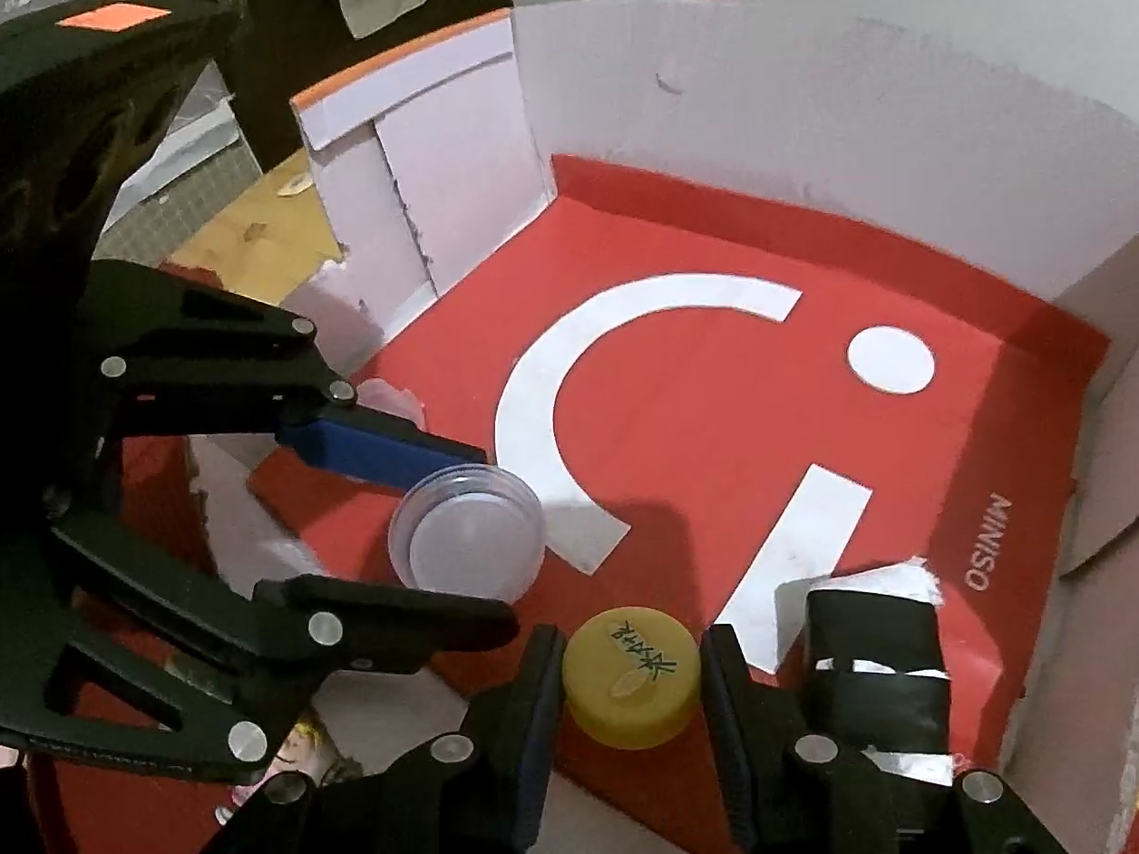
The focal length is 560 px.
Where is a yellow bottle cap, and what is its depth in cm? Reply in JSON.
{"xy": [631, 676], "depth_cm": 11.1}
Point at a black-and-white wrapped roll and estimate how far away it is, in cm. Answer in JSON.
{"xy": [879, 679], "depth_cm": 10.5}
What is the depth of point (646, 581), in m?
0.15
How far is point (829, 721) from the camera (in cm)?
10.4
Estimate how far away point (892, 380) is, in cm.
17.7
